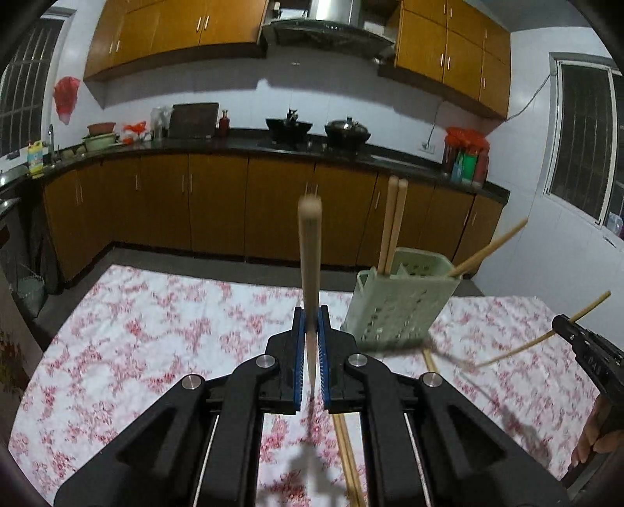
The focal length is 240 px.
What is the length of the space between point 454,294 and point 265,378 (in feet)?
6.318

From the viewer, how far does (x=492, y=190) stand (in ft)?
5.260

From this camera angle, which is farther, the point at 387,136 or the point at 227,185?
the point at 387,136

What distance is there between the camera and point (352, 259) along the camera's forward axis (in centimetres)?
164.3

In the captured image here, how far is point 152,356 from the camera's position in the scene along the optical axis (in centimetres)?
25.3

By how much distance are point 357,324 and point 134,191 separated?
1674 mm

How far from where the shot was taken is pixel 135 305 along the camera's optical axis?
320 mm

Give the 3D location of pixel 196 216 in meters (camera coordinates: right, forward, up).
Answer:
(-0.737, 1.413, 0.239)

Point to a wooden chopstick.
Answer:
(310, 250)

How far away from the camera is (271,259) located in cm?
162.3

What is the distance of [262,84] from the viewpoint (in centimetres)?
150.7

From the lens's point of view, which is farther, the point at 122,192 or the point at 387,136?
the point at 387,136

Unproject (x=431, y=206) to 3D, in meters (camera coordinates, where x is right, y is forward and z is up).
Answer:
(0.816, 1.470, 0.315)

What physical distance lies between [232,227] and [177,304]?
118.4 centimetres

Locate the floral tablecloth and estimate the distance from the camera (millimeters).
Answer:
(156, 332), 290 millimeters

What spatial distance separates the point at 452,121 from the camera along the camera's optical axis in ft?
5.490

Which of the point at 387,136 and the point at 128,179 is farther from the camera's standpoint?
the point at 387,136

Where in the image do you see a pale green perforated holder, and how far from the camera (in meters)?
[398,308], 0.290 meters

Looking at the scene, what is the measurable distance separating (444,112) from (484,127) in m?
0.457

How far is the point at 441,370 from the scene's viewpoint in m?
0.306
